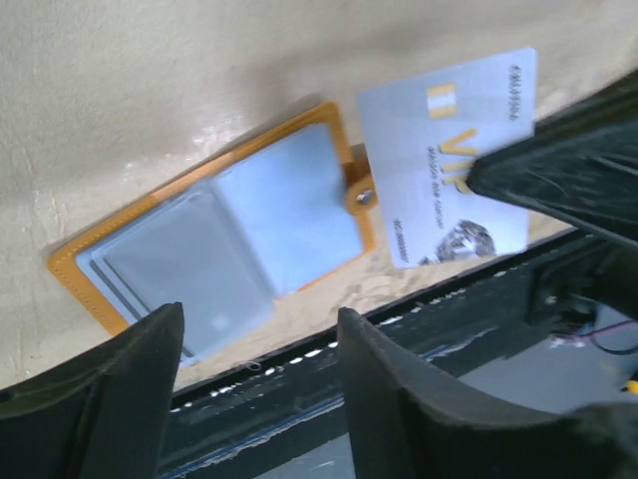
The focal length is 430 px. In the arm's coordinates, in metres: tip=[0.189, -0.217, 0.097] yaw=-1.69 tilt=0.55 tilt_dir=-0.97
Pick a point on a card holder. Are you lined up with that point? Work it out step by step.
Card holder: at (247, 229)
Spot straight below the gripper: (196, 221)
Error right in the image ~ 0.027 m
Error up in the image ~ -0.010 m
Image right, in the arm's axes = (cos(yaw), sin(yaw)) = (cos(-1.69), sin(-1.69)) = (-0.119, -0.993)
Image up, in the arm's axes = (-sin(yaw), cos(yaw)) = (0.993, -0.119)
Move = error right * image right + error up * image up = 0.027 * (-0.119, -0.993) + (-0.010) * (0.993, -0.119) = (-0.013, -0.026) m
Target = tip + move = (0.189, -0.217) + (-0.013, -0.026) = (0.176, -0.243) m
Length of the move = sqrt((-0.013)**2 + (-0.026)**2) = 0.029 m
Lined up (within 0.02 m)? 0.029 >= 0.02, so no
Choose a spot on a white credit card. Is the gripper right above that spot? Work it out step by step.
White credit card: at (441, 117)
Spot straight below the gripper: (196, 221)
Error right in the image ~ 0.064 m
Error up in the image ~ 0.062 m
Image right, in the arm's axes = (cos(yaw), sin(yaw)) = (cos(-1.69), sin(-1.69)) = (-0.119, -0.993)
Image up, in the arm's axes = (-sin(yaw), cos(yaw)) = (0.993, -0.119)
Move = error right * image right + error up * image up = 0.064 * (-0.119, -0.993) + 0.062 * (0.993, -0.119) = (0.054, -0.071) m
Target = tip + move = (0.189, -0.217) + (0.054, -0.071) = (0.243, -0.288) m
Length of the move = sqrt(0.054**2 + (-0.071)**2) = 0.089 m
Lined up (within 0.02 m)? 0.089 >= 0.02, so no
